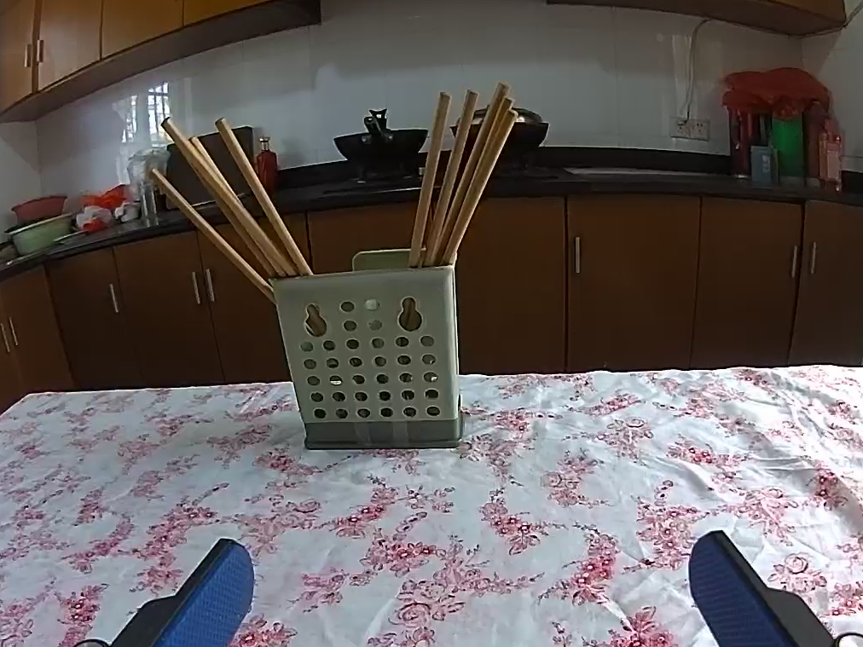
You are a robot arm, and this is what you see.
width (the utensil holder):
0.13 meters
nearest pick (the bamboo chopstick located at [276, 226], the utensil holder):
the bamboo chopstick
